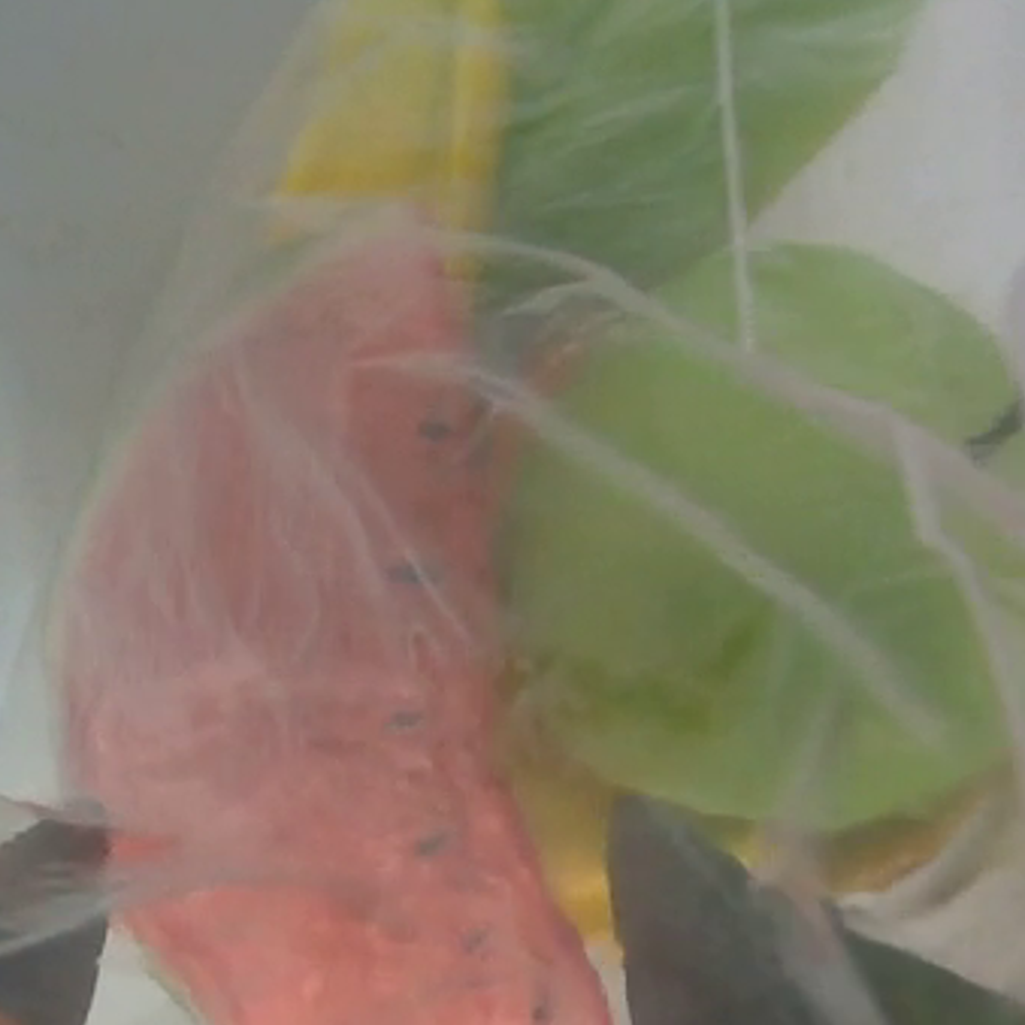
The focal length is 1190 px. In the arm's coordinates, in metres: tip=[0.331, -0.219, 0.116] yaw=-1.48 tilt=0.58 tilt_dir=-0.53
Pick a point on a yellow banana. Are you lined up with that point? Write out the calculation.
Yellow banana: at (376, 86)
Spot straight below the gripper: (221, 633)
Offset right in the image ≈ 0.041 m
Offset up in the image ≈ 0.086 m
Image right, in the arm's axes = (cos(yaw), sin(yaw)) = (cos(-1.48), sin(-1.48)) = (0.091, -0.996)
Image up, in the arm's axes = (-sin(yaw), cos(yaw)) = (0.996, 0.091)
Move = offset right · image right + offset up · image up = 0.041 · (0.091, -0.996) + 0.086 · (0.996, 0.091) = (0.089, -0.033) m
New position = tip + move = (0.331, -0.219) + (0.089, -0.033) = (0.420, -0.252) m
Distance to move = √(0.089² + (-0.033)²) = 0.095 m
Lined up (within 0.02 m)? 0.095 ≥ 0.02, so no
